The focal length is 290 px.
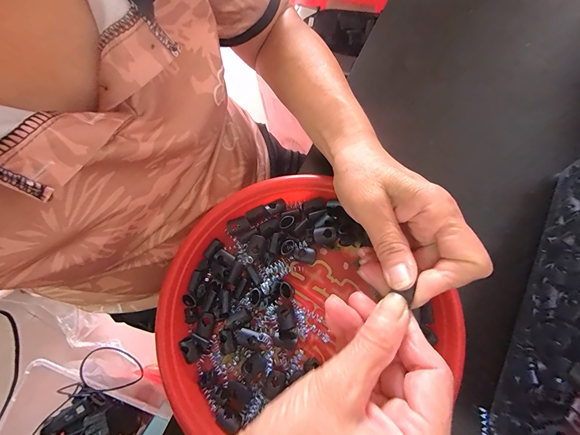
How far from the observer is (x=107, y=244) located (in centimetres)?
22.9

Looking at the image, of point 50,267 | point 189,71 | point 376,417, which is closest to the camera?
point 376,417

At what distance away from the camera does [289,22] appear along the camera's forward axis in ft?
0.98

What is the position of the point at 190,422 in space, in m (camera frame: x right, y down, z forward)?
(-0.075, 0.154, 0.215)

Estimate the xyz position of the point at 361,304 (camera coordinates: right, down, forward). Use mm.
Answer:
(44, 53, 176)

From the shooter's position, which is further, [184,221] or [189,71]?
[184,221]

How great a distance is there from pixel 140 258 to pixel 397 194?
244mm

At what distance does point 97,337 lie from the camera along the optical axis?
98.0 cm

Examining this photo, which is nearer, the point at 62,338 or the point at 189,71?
the point at 189,71

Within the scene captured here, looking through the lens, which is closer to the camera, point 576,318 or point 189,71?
point 576,318

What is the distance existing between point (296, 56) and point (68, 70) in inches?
7.53

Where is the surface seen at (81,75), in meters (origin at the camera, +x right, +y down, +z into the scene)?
(-0.130, -0.088, 0.178)

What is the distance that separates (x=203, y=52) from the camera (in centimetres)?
24.2

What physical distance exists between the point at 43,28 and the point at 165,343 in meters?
0.22

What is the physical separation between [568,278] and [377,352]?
169 millimetres

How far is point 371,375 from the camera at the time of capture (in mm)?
138

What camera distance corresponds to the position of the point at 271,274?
0.840ft

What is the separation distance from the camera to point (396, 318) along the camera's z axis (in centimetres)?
15.4

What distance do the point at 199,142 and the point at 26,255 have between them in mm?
149

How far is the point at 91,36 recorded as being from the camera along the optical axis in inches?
6.86

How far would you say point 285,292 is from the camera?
0.786 feet

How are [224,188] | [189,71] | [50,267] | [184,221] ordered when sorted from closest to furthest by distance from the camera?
[50,267], [189,71], [184,221], [224,188]

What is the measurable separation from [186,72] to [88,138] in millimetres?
107
